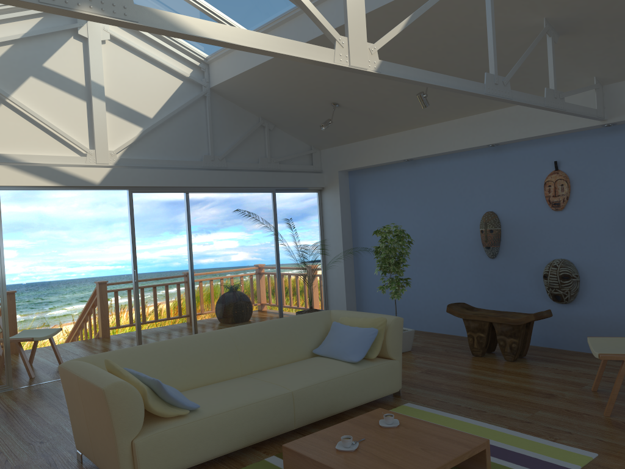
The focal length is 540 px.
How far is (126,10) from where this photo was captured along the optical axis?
2.09 meters

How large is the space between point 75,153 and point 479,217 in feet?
14.9

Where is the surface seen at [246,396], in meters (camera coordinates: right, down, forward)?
(-0.42, 1.04, 3.47)

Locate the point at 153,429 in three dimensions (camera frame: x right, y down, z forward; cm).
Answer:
(-89, 109, 303)

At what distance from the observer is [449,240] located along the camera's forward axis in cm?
658

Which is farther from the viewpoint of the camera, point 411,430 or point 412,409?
point 412,409

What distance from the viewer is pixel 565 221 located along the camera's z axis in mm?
5498

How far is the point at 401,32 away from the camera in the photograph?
4.88 meters

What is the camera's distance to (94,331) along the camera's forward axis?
26.9ft

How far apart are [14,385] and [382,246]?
13.2 feet

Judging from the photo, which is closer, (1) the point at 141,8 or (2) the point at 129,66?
(1) the point at 141,8

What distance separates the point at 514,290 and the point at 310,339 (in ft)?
8.74

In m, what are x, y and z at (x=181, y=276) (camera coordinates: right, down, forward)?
(-1.58, 0.51, 6.52)

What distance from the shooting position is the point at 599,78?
4879 millimetres

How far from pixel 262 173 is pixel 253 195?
323mm

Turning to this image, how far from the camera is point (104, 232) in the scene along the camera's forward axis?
480 inches

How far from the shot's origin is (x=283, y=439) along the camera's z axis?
363 centimetres

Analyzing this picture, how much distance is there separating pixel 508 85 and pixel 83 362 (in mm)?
3454

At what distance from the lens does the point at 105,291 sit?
7.89m

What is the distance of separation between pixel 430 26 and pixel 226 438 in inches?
146

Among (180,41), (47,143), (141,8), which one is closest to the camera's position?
(141,8)

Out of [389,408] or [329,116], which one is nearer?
[389,408]

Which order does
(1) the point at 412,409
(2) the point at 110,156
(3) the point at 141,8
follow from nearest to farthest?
1. (3) the point at 141,8
2. (1) the point at 412,409
3. (2) the point at 110,156
